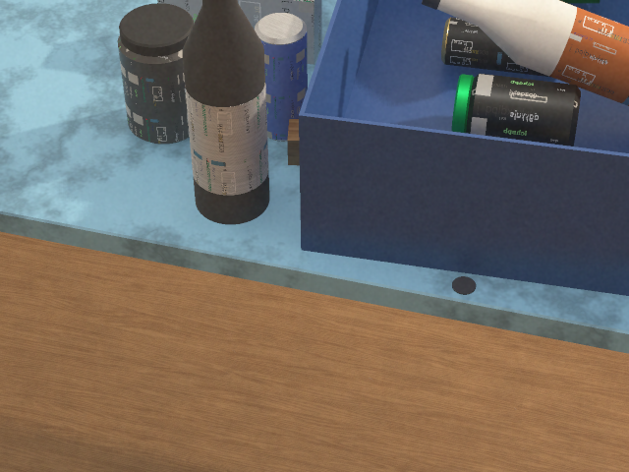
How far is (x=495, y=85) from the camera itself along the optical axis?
1432 mm

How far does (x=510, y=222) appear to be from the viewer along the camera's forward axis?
4.231 feet

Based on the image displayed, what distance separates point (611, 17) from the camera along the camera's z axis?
1642mm

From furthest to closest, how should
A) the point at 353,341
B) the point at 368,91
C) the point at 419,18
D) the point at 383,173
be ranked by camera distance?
the point at 353,341 > the point at 419,18 > the point at 368,91 > the point at 383,173

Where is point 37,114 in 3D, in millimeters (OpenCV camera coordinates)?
(-302, -132, 1524)

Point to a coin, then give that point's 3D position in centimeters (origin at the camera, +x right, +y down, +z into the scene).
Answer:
(464,285), at (14.3, 4.7, 133.2)

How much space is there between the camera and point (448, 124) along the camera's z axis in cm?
150.3

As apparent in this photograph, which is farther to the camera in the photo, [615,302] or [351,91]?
[351,91]

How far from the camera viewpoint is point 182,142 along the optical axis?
1489 millimetres

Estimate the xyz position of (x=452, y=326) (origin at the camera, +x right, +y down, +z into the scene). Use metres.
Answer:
(0.254, 0.167, 2.572)

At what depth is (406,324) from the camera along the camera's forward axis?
2.58 metres

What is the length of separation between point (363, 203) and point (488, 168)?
0.13m

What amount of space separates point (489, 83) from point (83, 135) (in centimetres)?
43.6

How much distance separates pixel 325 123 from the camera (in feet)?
4.11

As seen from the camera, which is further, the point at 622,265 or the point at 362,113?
the point at 362,113

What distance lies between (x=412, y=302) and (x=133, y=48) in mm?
379

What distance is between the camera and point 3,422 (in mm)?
2419

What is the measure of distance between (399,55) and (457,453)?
974 millimetres
